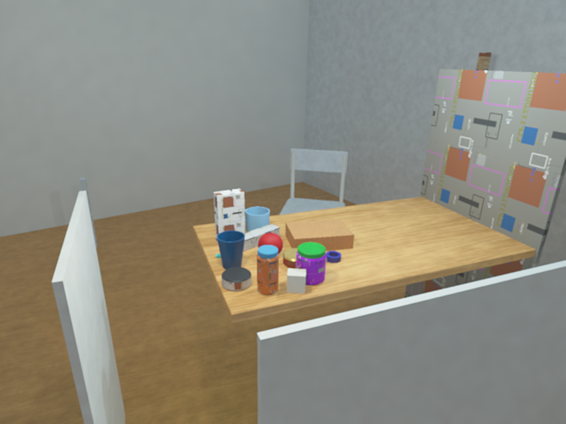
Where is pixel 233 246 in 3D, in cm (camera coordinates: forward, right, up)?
(115.0, -14.7, -10.1)

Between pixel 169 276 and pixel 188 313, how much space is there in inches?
19.27

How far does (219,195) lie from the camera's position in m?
1.277

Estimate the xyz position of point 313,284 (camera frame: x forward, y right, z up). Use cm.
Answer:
(111.0, 8.8, -20.7)

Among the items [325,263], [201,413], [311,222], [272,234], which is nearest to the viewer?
[325,263]

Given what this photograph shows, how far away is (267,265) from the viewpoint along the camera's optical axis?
3.372 ft

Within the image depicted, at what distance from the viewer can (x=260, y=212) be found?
1502mm

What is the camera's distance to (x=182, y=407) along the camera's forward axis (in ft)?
5.734

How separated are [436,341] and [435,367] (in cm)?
7.9

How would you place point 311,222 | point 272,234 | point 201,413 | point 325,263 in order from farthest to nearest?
1. point 201,413
2. point 311,222
3. point 272,234
4. point 325,263

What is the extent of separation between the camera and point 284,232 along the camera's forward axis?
1457 millimetres

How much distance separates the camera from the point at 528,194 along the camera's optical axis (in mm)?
1364

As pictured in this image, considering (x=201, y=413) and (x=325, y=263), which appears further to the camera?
(x=201, y=413)

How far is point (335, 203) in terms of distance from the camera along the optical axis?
9.672 ft

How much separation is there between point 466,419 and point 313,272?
1.903ft

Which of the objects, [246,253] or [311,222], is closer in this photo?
[246,253]

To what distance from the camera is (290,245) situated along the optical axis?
135.5 cm

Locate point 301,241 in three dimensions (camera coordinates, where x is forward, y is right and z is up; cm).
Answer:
(129.4, 6.2, -9.8)

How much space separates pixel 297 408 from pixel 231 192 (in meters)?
0.718

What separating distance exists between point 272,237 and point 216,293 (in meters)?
1.490

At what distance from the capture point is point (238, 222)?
134.3cm

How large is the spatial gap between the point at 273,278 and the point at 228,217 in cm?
35.3
